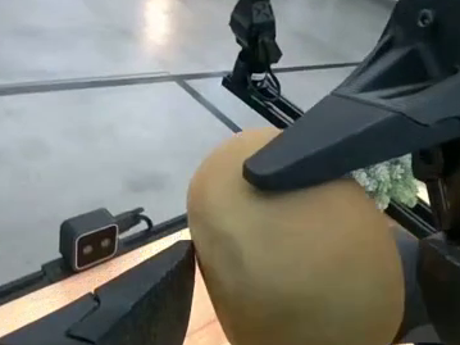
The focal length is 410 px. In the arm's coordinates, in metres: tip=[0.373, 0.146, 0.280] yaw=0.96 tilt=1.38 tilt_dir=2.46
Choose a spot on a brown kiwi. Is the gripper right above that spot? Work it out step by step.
Brown kiwi: at (295, 260)
Where the gripper would land: (304, 255)
Error right in the image ~ -0.008 m
Error up in the image ~ -0.015 m
Image right, in the arm's axes = (cos(yaw), sin(yaw)) = (cos(0.96), sin(0.96)) = (0.574, 0.819)
Image up, in the arm's axes = (-sin(yaw), cos(yaw)) = (-0.819, 0.574)
Move = error right * image right + error up * image up = -0.008 * (0.574, 0.819) + (-0.015) * (-0.819, 0.574) = (0.008, -0.015) m
Target = tip + move = (0.373, 0.146) + (0.008, -0.015) = (0.381, 0.131) m
Distance to move = sqrt(0.008**2 + (-0.015)**2) = 0.017 m
Lined up (within 0.02 m)? 0.017 < 0.02, so yes
